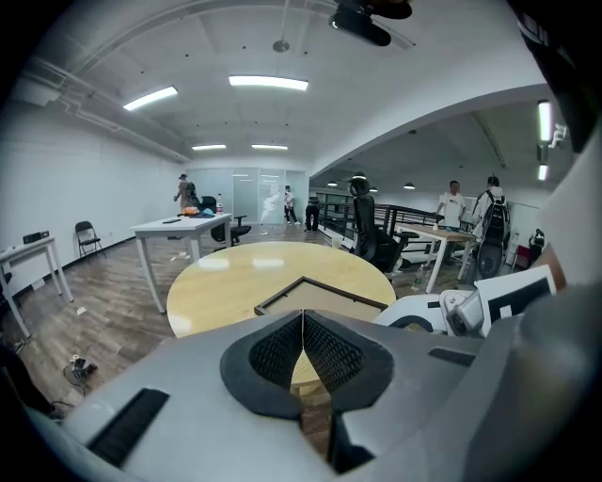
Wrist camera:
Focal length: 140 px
1. distance from camera to the point at [325, 135] (feet)? Round it.
roughly 13 feet
2. If you measured from the camera, would the point at [401, 315] or the point at [253, 174] be closer?
the point at [401, 315]
3. Quick one: depth of the point at [250, 206] (feet)? Round it.
roughly 19 feet
